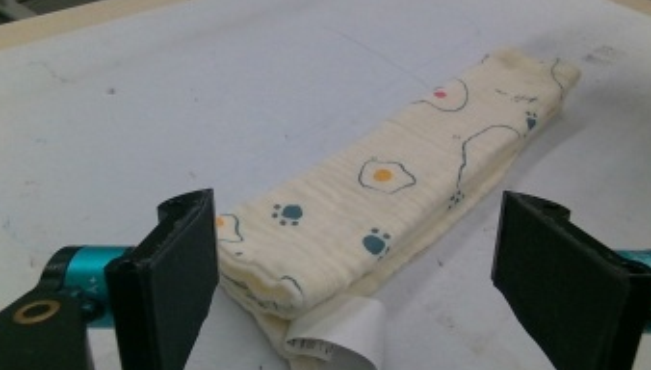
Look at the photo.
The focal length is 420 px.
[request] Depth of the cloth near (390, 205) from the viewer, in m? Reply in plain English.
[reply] Roughly 0.209 m from the viewpoint.
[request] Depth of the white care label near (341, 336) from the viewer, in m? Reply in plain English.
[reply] Roughly 0.163 m from the viewpoint.
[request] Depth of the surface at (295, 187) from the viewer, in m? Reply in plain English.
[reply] Roughly 0.219 m from the viewpoint.
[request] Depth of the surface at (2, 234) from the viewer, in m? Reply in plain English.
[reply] Roughly 0.200 m from the viewpoint.
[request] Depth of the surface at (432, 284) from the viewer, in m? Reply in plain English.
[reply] Roughly 0.210 m from the viewpoint.
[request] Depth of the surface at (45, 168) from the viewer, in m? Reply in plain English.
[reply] Roughly 0.232 m from the viewpoint.
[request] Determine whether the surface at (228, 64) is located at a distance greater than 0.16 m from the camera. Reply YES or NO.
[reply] YES.
